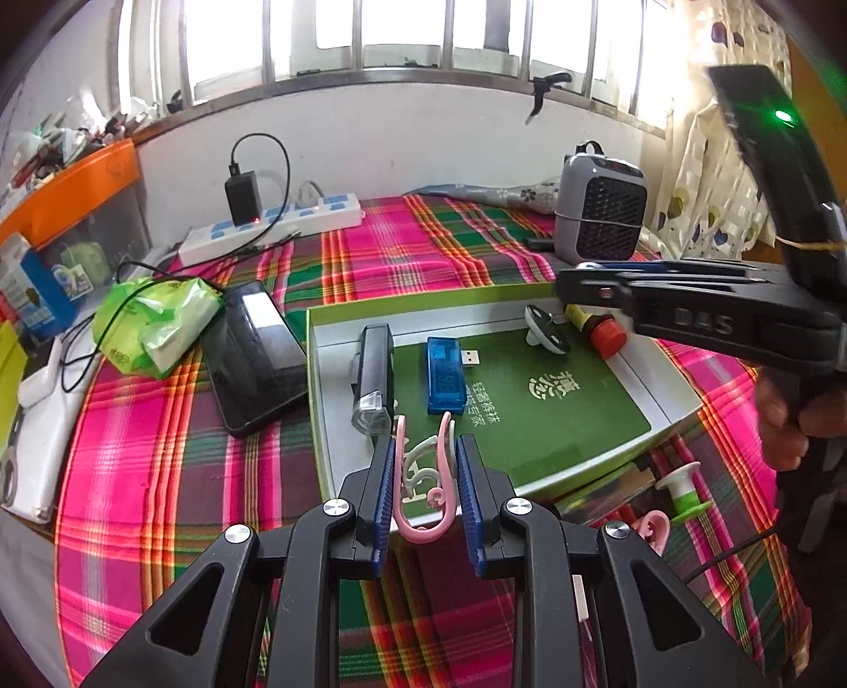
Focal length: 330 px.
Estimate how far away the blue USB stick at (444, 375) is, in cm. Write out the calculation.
Real size: about 2.2 cm
Endpoints: (427, 376), (464, 375)
Size in the image = sqrt((464 - 427)^2 + (376 - 375)^2) = 37 px
Depth = focal length * real size / size in the image = 330 * 2.2 / 37 = 19.6 cm
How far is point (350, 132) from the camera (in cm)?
40.2
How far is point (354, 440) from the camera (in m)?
0.17
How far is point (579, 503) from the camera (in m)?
0.15
